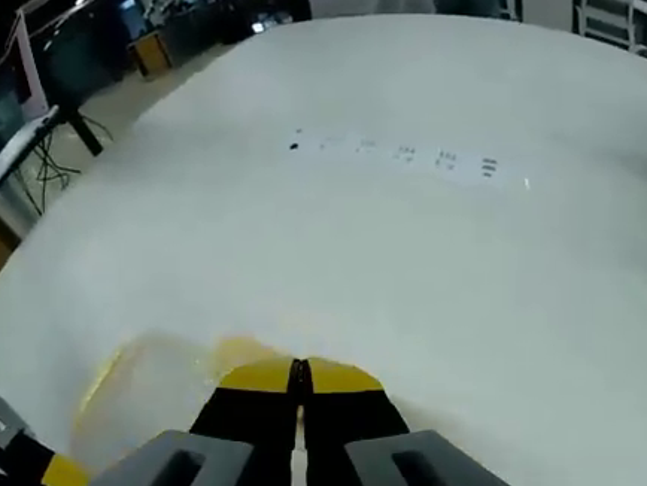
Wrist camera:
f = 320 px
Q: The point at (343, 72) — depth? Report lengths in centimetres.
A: roughly 45.3 cm
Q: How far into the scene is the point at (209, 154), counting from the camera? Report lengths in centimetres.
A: roughly 38.8 cm
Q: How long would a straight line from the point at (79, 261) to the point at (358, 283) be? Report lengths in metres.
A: roughly 0.354 m
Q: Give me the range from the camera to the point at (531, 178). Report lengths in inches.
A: roughly 9.4 in
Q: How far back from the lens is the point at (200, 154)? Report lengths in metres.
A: roughly 0.397 m
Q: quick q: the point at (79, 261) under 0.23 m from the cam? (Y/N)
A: N
